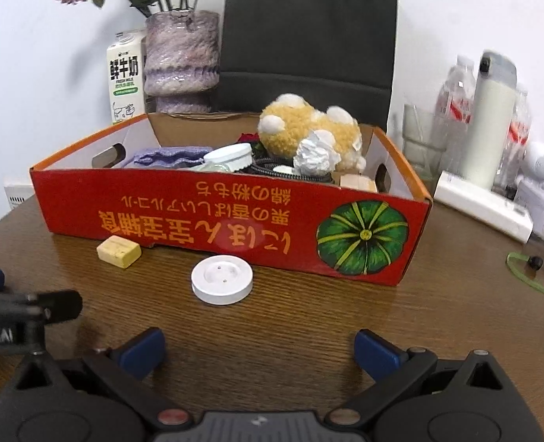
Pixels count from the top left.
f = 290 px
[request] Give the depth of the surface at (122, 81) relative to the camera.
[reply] about 45 cm
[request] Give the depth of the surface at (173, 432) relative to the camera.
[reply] about 5 cm
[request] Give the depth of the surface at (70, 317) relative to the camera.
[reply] about 14 cm
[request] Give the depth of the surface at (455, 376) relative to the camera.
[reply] about 6 cm
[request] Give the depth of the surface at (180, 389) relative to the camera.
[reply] about 12 cm
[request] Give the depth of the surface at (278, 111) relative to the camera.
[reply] about 26 cm
